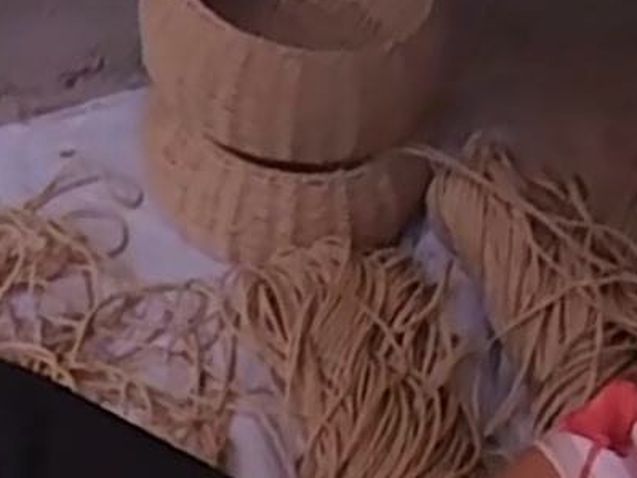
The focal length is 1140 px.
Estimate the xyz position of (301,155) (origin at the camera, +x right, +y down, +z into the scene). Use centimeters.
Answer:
(-1.8, -8.7, 119.5)

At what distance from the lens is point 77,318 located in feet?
3.700

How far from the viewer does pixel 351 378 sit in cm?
106.2

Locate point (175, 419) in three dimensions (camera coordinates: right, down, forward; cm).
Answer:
(-13.3, 16.8, 106.4)

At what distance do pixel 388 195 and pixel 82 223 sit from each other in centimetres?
33.5

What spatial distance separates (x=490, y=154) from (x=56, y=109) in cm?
55.3

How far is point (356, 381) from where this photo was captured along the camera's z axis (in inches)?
41.69

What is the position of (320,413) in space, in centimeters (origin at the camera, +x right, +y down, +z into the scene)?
(0.2, 15.5, 102.5)

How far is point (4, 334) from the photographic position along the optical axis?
3.550ft

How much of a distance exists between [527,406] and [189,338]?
1.091 feet

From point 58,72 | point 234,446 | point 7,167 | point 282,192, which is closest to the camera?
point 234,446

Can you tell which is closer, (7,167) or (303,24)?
(7,167)

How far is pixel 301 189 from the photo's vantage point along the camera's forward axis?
1179 millimetres

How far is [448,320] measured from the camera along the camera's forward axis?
116.8 centimetres

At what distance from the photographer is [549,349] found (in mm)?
1062

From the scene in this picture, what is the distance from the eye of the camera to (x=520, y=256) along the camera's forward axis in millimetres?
1109

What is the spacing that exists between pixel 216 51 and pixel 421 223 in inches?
12.87

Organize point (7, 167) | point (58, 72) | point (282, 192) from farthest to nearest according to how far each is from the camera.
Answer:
point (58, 72)
point (7, 167)
point (282, 192)

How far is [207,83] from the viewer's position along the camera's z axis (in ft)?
3.677

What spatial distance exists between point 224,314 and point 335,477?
239 mm

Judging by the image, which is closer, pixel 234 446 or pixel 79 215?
pixel 234 446

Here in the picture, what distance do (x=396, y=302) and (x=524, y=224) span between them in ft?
0.487

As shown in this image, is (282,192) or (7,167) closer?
(282,192)
